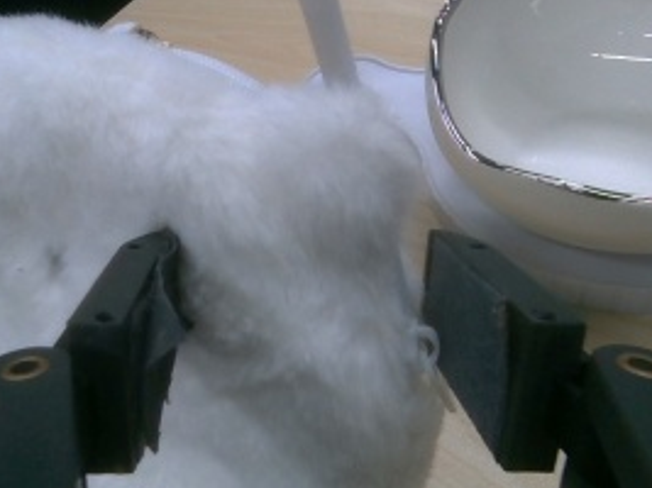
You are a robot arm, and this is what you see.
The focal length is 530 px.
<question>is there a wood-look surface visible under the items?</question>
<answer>Yes, there is.</answer>
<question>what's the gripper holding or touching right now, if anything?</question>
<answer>Its left jaw is pressed against a fluffy white plush item that sits between the two jaws.</answer>
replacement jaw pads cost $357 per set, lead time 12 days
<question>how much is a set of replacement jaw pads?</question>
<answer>$357 per set</answer>
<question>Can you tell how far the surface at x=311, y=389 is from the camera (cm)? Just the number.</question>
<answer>10.5</answer>
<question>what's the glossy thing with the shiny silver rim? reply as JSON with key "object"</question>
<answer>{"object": "bowl"}</answer>
